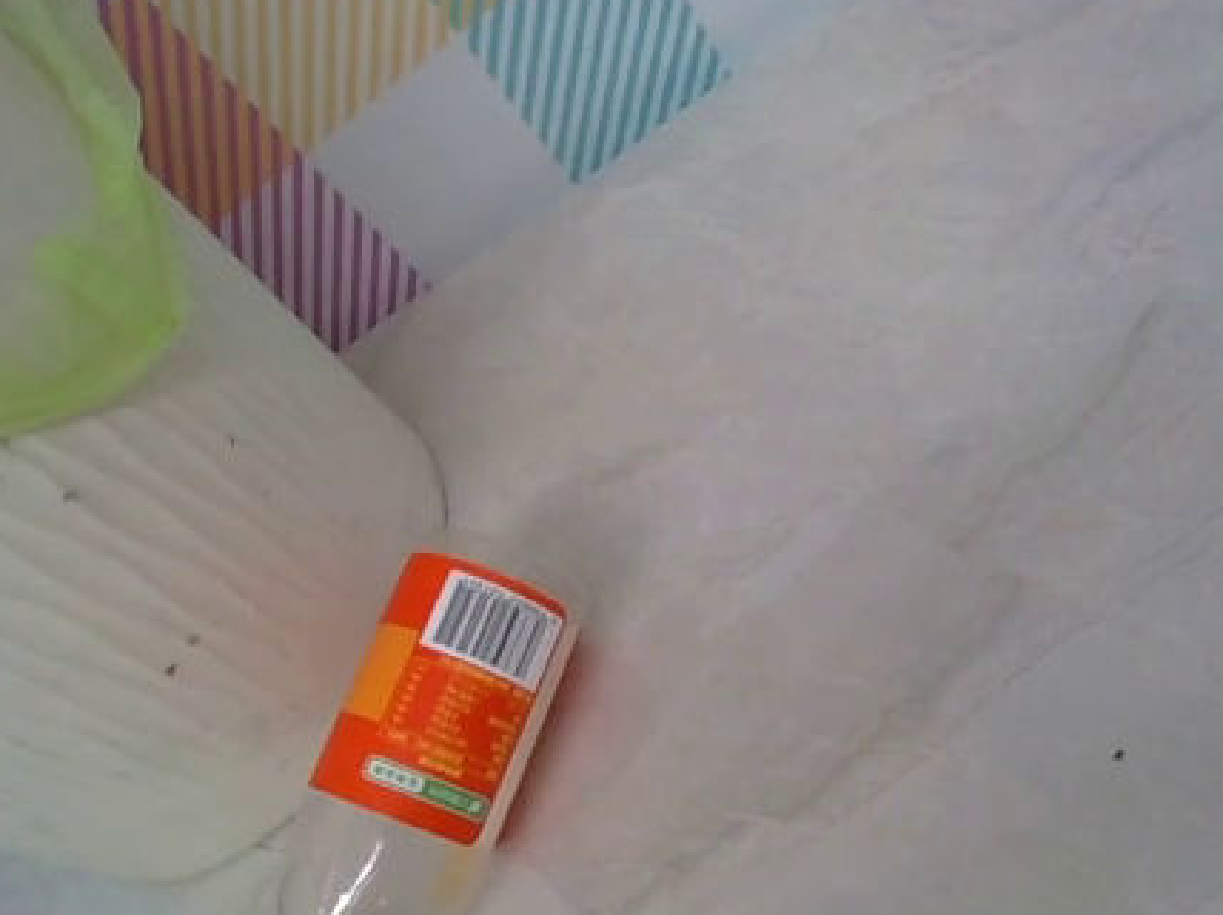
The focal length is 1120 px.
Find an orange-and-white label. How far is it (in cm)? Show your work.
Pixel: (437, 714)
Opposite edges: (392, 815), (499, 573)
Apparent size = √((499 - 392)² + (815 - 573)²) = 265 px
Physical size ≈ 7.4 cm
Distance from the camera = focal length · physical size / apparent size = 1120 · 7.4 / 265 = 31.3 cm
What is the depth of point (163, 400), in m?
0.314
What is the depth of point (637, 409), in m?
0.415
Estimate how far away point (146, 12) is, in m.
0.436
